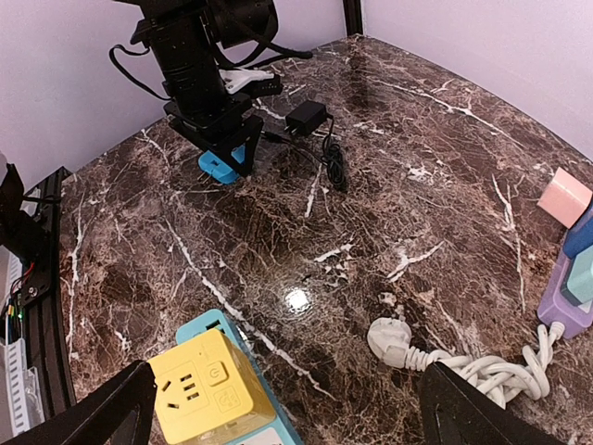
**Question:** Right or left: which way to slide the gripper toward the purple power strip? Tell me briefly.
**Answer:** Right, that's it.

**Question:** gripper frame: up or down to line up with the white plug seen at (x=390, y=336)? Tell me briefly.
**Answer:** Go down.

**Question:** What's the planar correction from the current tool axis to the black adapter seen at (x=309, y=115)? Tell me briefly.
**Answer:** 0.028m right and 0.042m up in the tool frame.

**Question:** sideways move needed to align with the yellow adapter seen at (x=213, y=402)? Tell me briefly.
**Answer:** 0.042m left, roughly.

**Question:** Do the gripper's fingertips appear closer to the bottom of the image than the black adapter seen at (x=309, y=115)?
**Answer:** Yes.

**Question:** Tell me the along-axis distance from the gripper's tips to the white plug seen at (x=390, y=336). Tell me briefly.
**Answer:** The white plug seen at (x=390, y=336): 0.099m.

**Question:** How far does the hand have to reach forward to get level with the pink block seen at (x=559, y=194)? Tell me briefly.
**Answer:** Approximately 0.140m.

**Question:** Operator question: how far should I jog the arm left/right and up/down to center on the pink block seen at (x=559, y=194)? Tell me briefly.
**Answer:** 0.240m right and 0.020m up, then it's aligned.

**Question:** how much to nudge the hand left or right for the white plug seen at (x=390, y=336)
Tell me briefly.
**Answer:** That's 0.076m right.

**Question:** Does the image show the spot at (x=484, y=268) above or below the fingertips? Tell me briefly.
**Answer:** In the image, the spot at (x=484, y=268) is above the fingertips.

